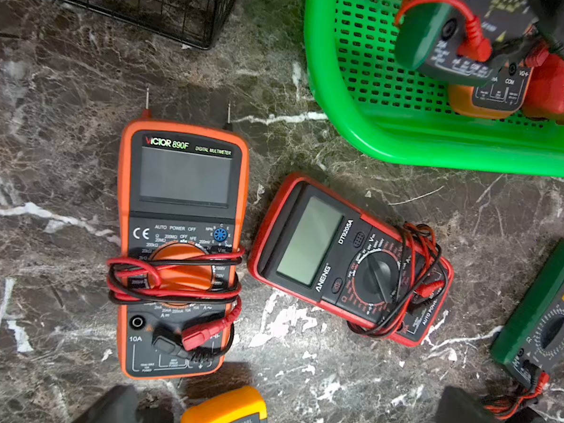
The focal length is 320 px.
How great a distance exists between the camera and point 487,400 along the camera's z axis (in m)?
0.390

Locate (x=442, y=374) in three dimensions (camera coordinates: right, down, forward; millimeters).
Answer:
(186, 178, 358)

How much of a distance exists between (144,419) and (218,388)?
0.061m

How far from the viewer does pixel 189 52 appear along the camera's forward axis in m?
0.235

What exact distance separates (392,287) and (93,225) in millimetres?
244

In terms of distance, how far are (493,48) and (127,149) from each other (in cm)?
21.9

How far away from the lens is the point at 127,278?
0.205 meters

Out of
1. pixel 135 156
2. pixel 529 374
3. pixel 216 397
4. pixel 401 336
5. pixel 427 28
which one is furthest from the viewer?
pixel 529 374

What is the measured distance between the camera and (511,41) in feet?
0.600

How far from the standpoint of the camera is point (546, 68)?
0.275 meters

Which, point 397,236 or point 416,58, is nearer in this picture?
point 416,58

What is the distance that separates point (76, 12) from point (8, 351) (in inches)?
8.85

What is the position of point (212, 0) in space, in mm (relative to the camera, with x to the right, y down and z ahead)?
(-50, -141, 233)

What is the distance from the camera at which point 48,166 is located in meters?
0.219

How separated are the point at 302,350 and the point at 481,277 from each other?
221mm

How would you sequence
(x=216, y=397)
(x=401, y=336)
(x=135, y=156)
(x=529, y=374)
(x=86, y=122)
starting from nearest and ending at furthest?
(x=135, y=156), (x=86, y=122), (x=216, y=397), (x=401, y=336), (x=529, y=374)

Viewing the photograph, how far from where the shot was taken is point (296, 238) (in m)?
0.246

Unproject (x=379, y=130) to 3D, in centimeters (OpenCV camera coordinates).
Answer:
(5.6, -4.3, 18.3)

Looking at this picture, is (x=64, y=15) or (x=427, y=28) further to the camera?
(x=64, y=15)

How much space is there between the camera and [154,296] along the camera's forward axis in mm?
202

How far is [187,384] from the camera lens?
0.270 meters

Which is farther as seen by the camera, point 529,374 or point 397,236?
point 529,374

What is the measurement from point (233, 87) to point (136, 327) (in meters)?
0.177
